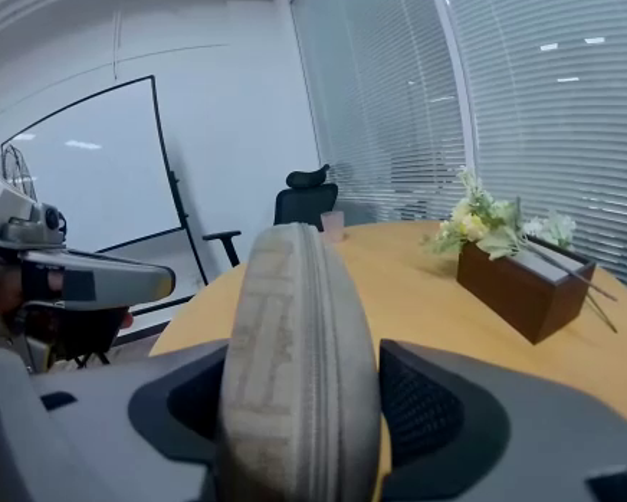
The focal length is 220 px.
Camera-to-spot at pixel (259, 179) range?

1461 mm

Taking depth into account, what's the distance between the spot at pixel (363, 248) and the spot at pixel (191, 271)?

1324 mm

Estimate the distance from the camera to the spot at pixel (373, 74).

808 mm

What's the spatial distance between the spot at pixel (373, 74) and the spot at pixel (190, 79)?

1229 mm

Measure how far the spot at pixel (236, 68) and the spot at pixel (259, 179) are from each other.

845 mm

